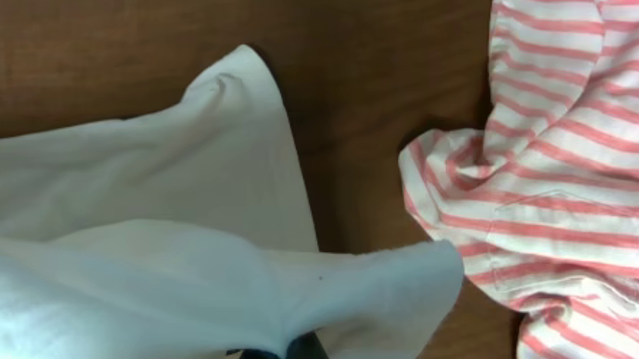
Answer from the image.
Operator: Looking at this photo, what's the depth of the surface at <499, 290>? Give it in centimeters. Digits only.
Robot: 34.0
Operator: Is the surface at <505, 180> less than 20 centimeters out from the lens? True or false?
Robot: false
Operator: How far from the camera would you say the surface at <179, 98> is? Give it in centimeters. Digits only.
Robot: 33.9
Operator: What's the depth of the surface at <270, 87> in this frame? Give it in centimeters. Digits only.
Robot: 34.2
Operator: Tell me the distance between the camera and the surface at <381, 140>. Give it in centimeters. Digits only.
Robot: 35.5
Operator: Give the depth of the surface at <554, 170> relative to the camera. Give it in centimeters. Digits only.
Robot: 35.1
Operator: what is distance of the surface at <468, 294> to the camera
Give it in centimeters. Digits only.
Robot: 34.5
